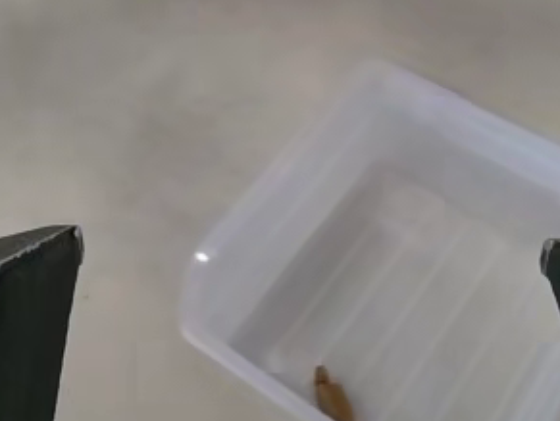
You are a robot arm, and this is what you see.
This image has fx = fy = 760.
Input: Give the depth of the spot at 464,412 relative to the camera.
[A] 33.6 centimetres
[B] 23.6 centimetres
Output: B
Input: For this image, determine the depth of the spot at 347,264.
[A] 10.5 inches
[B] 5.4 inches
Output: A
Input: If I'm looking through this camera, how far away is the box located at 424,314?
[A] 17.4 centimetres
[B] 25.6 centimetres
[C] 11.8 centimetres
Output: B
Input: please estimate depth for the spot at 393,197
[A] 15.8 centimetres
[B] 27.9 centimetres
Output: B
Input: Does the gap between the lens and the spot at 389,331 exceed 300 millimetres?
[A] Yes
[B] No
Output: B
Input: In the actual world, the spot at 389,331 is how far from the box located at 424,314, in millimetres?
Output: 13 millimetres.
